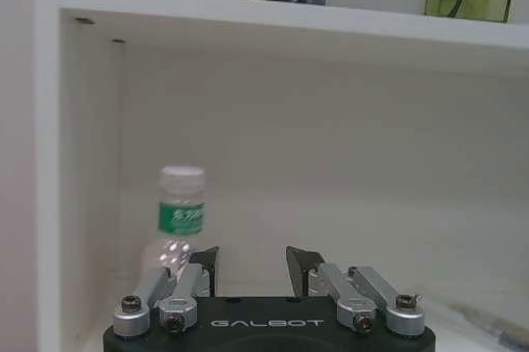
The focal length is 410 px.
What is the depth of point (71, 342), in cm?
36.8
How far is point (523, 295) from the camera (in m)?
0.603
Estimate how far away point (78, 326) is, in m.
0.389
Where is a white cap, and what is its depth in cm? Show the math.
Location: (176, 179)
Edge pixels: (160, 180), (203, 180)
Span in pixels = 203 − 160 = 43 px
True span ≈ 3.7 cm
Distance = focal length × true span ÷ span in pixels = 410 × 3.7 ÷ 43 = 35.3 cm
